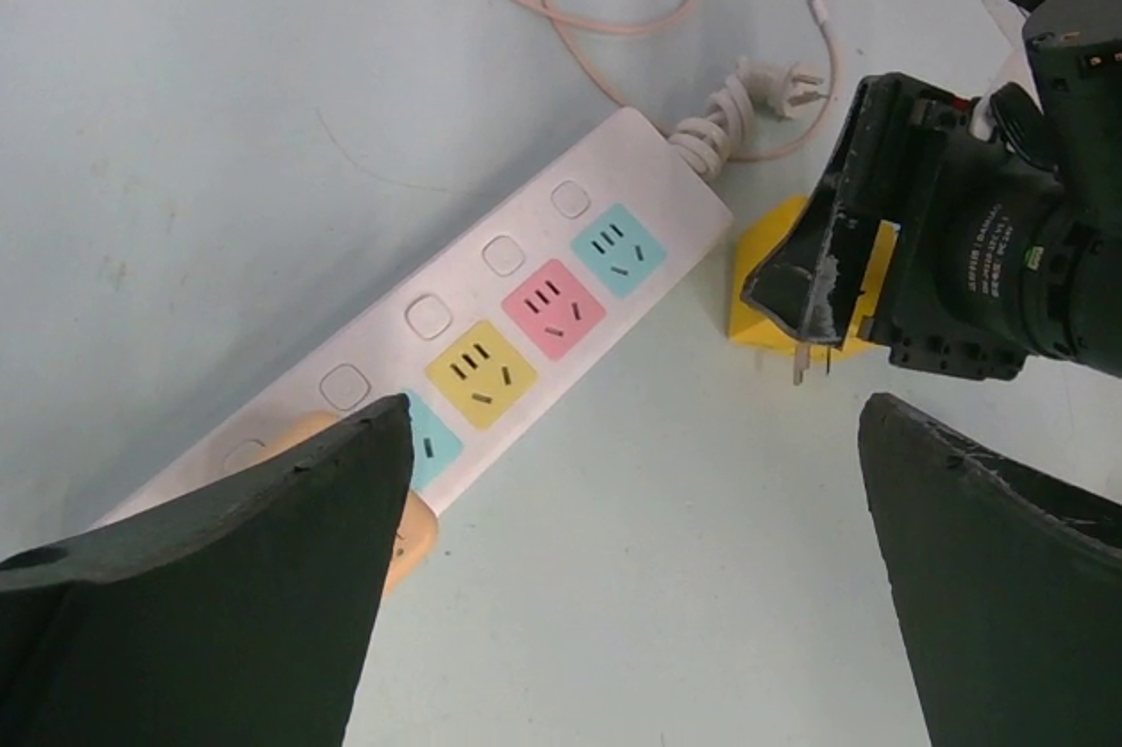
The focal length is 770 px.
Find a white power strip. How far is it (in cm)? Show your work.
Position in the image: (495, 326)
Endpoints: (368, 307), (491, 463)
Apparent span = √((491 − 368)² + (463 − 307)²) = 199 px
True span ≈ 7.8 cm
Distance = focal length × true span ÷ apparent span = 770 × 7.8 ÷ 199 = 30.2 cm
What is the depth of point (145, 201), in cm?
30.7
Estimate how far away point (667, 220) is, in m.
0.358
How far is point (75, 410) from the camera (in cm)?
28.0
